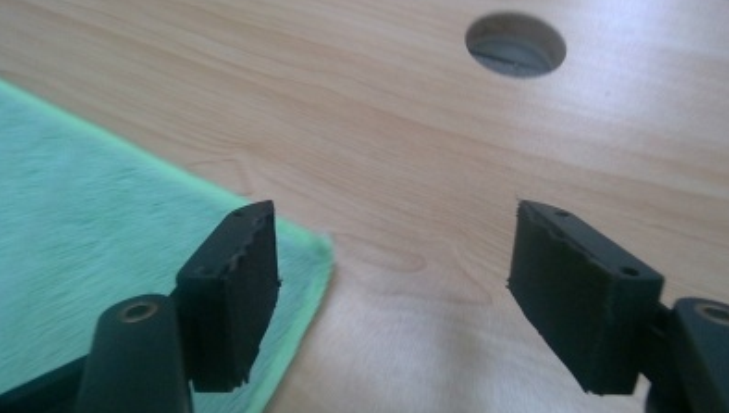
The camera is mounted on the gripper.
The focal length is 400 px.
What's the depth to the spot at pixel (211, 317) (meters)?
0.068 m.
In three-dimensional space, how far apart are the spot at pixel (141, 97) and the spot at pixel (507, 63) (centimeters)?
18.2 cm.
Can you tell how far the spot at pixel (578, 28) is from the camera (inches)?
8.4 in.
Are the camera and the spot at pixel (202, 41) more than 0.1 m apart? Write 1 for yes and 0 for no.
1
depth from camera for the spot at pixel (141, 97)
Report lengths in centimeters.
19.2 cm.
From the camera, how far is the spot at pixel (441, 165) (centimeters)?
17.1 cm.
